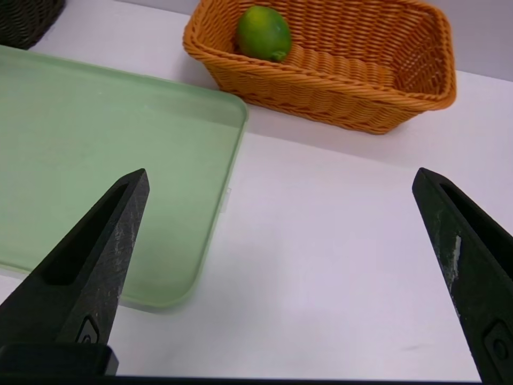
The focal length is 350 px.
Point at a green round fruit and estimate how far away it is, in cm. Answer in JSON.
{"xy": [264, 38], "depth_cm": 41.6}
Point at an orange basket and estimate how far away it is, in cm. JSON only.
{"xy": [378, 62], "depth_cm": 48.3}
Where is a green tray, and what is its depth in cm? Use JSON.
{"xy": [34, 124], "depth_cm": 39.9}
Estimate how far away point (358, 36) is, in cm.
47.1
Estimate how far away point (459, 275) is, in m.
0.09
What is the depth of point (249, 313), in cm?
30.9
